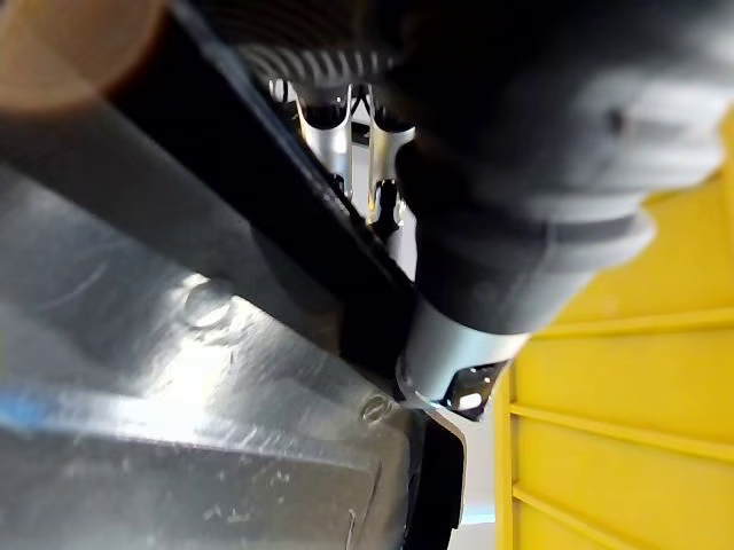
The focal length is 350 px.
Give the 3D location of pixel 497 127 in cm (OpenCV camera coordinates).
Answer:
(1.7, -2.3, 5.0)

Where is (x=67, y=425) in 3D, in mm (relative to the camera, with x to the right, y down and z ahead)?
(-73, 33, 81)

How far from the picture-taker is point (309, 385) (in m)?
0.10

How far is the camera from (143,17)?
56 millimetres

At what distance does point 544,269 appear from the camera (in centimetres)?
6.1

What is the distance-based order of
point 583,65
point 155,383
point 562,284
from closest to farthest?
1. point 583,65
2. point 562,284
3. point 155,383

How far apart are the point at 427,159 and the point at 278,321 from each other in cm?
5.6

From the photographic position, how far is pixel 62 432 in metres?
0.08

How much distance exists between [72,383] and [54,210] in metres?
0.04

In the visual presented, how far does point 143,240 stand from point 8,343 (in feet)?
0.12

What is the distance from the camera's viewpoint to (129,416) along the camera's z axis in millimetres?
86

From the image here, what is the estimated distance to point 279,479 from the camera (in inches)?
4.50

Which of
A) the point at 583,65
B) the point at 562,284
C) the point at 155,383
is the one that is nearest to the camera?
the point at 583,65

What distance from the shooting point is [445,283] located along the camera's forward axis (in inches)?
2.77

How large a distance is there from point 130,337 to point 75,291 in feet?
0.04

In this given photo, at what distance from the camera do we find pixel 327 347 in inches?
4.07

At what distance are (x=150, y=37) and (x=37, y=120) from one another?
0.86 inches

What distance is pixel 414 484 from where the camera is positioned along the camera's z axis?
0.587 feet

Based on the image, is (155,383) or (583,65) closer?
(583,65)

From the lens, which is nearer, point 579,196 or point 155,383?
point 579,196

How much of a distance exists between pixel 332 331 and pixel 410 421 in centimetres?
7.7

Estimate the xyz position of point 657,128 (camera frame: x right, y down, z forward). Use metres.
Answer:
(0.039, -0.021, 0.047)

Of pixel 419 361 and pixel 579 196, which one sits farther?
pixel 419 361
